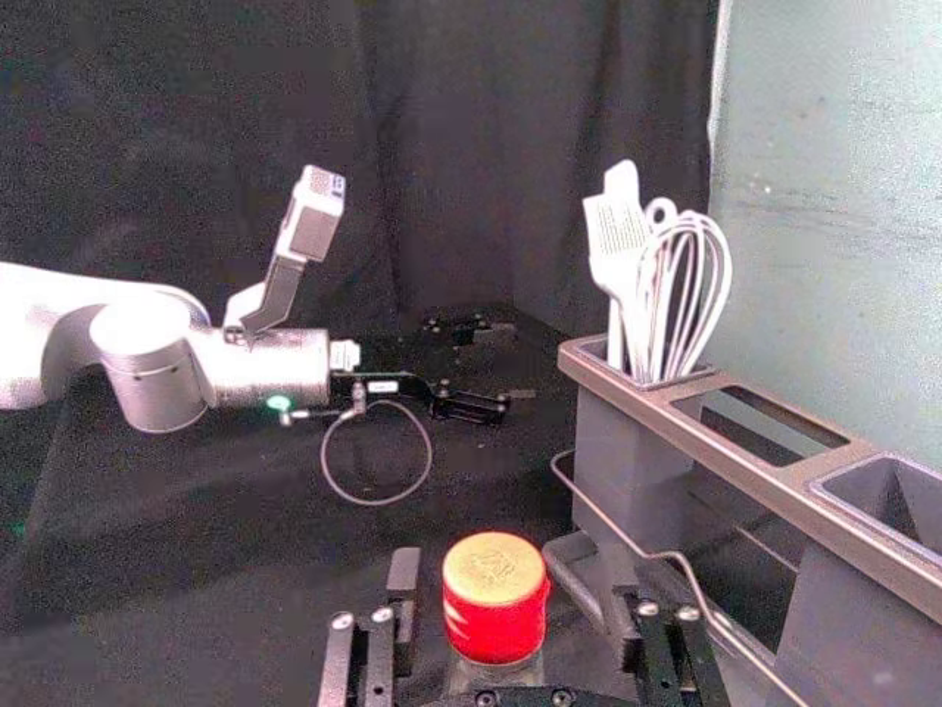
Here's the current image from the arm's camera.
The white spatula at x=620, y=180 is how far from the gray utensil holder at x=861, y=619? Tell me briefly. Best guess: 23.4 centimeters.
